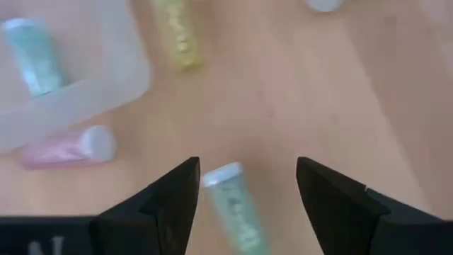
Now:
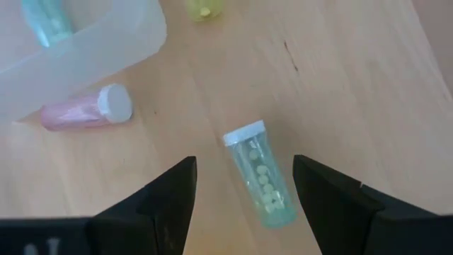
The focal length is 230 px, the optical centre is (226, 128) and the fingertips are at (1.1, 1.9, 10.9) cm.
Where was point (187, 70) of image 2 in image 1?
[169, 114]
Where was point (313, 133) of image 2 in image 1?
[285, 174]
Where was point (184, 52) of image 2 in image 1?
[167, 98]
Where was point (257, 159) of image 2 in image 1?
[235, 198]
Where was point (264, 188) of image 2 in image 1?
[241, 227]
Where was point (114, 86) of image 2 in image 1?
[98, 128]
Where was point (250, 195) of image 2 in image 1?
[227, 235]
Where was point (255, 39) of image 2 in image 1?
[231, 87]
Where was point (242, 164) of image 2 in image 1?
[220, 205]
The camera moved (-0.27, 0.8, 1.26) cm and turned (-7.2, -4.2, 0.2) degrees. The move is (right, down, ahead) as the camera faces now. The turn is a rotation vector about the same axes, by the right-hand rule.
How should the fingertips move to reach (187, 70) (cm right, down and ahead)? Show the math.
Same point in image 1: (169, 114)
Lens distortion: small
With the camera's turn undone = (169, 114) rotated by (7.2, 4.2, -0.2) degrees = (186, 85)
Parallax in y = 85 − 70 = 15 px
Pixels from centre = 85 − 128 = -43 px
Depth = (focal length × move down − pixels from centre × move ahead) / parallax = (230 × 0.8 − (-43) × 1.26) / 15 = (184 − (-54.18)) / 15 = 238.18 / 15 = 15.9 cm
Right of the camera = (x − centre x) × depth / focal length = (187 − 226) × 15.9 / 230 = -2.7 cm
Down from the camera = (y − centre y) × depth / focal length = (70 − 128) × 15.9 / 230 = -4.0 cm
From the fingertips = (right, down, depth) − fingertips = (-2.7, -4.0, 15.9) − (1.1, 1.9, 10.9) = (-3.8, -5.9, 5.0) cm
Between the fingers? no
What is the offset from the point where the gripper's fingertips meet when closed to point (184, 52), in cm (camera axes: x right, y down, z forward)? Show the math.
Same point in image 1: (167, 98)
Lens distortion: small
With the camera's turn undone = (167, 98) rotated by (7.2, 4.2, -0.2) degrees = (183, 69)
Parallax in y = 69 − 52 = 17 px
Pixels from centre = 69 − 128 = -59 px
Depth = (focal length × move down − pixels from centre × move ahead) / parallax = (230 × 0.8 − (-59) × 1.26) / 17 = (184 − (-74.34)) / 17 = 258.34 / 17 = 15.2 cm
Right of the camera = (x − centre x) × depth / focal length = (184 − 226) × 15.2 / 230 = -2.8 cm
Down from the camera = (y − centre y) × depth / focal length = (52 − 128) × 15.2 / 230 = -5.0 cm
From the fingertips = (right, down, depth) − fingertips = (-2.8, -5.0, 15.2) − (1.1, 1.9, 10.9) = (-3.9, -6.9, 4.3) cm
Between the fingers? no
